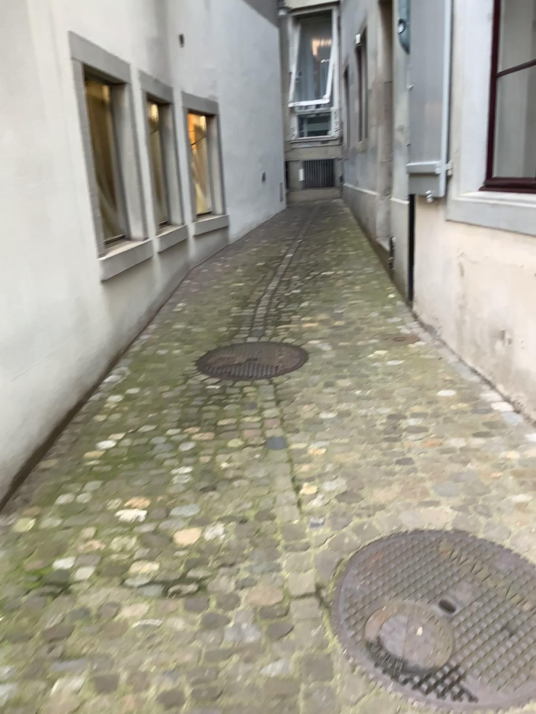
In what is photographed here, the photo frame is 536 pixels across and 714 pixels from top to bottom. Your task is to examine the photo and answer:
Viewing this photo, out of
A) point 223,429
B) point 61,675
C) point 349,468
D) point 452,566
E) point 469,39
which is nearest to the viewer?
point 61,675

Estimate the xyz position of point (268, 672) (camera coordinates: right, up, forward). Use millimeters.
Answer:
(3, -930, 1711)

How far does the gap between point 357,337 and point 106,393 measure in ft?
5.72

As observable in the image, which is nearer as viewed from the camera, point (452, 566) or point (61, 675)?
point (61, 675)

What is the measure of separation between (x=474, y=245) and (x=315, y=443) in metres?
1.49

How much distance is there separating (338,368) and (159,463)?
4.45ft

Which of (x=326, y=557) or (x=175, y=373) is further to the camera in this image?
(x=175, y=373)

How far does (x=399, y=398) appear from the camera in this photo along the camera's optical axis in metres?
3.22

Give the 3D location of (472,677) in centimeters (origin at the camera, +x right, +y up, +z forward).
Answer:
(57, -91, 165)

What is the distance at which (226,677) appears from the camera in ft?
5.59

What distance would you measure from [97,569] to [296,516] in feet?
2.52

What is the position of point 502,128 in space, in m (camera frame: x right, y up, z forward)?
(1.39, 1.30, 3.50)

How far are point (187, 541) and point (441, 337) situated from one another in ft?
7.94

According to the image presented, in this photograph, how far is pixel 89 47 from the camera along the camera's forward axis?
3.57 m

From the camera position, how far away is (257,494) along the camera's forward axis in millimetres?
2514

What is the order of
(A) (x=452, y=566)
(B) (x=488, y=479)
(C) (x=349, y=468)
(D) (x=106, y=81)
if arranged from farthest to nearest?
(D) (x=106, y=81), (C) (x=349, y=468), (B) (x=488, y=479), (A) (x=452, y=566)

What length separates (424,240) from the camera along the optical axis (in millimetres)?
4203

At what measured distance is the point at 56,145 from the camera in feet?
10.2

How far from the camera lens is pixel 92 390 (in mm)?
3559

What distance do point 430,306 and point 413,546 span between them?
7.79 feet

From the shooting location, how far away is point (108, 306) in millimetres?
3916

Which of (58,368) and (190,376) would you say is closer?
(58,368)

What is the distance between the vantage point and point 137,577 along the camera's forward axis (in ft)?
6.91
